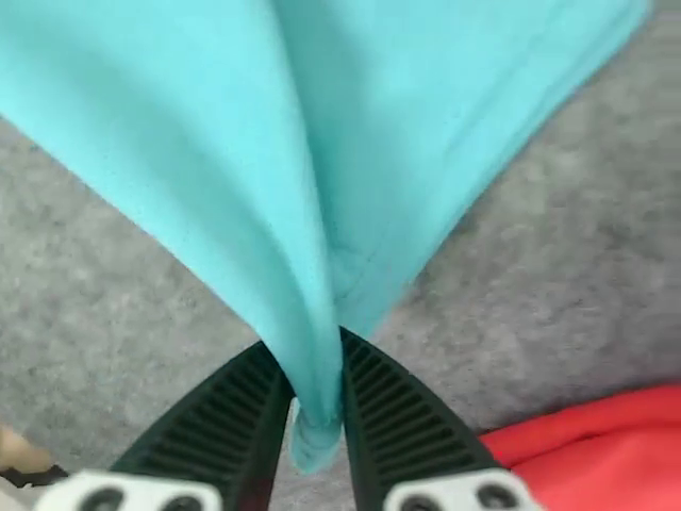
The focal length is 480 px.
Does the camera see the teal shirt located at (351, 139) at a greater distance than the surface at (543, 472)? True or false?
false
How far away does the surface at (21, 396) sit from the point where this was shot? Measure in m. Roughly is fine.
0.20
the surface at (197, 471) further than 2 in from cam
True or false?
true
